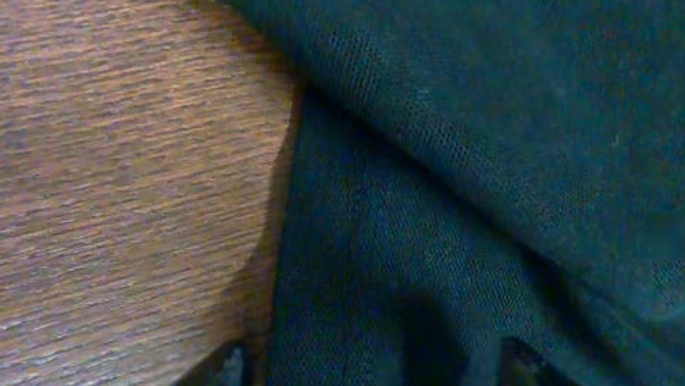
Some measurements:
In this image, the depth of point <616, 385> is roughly 10.1 cm.
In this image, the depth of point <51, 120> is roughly 10.0 cm.
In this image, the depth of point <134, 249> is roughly 10.0 cm.
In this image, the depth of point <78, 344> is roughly 9.8 cm.
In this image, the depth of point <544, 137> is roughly 9.9 cm.
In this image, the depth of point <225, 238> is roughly 10.2 cm.
